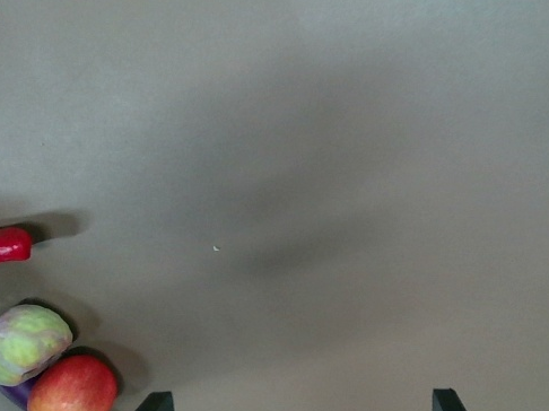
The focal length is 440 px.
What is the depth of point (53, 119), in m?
0.37
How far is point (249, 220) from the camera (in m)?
0.39
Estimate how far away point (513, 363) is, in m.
0.44
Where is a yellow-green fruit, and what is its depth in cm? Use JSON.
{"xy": [20, 344], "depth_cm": 42.1}
